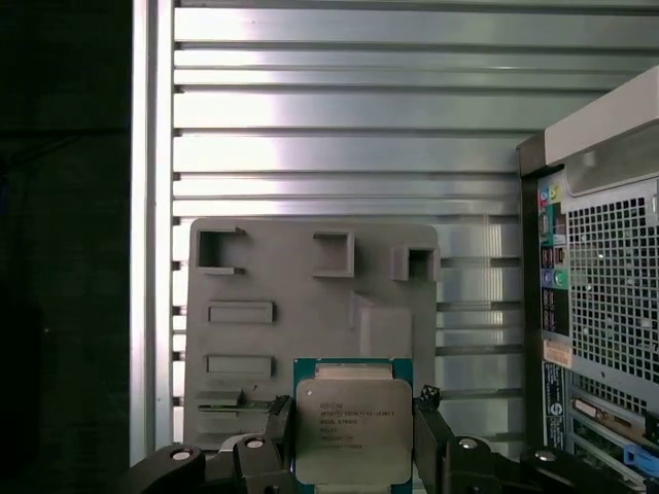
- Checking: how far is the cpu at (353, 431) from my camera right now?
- 14.8cm
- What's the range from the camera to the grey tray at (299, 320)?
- 35.7cm
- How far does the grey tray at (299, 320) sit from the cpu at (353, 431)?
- 21.3cm
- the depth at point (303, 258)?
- 35.9cm
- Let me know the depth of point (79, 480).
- 116.3cm
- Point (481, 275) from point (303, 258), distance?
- 16.3cm
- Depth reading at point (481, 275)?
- 37.1cm
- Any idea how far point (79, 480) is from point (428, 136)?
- 136.4cm
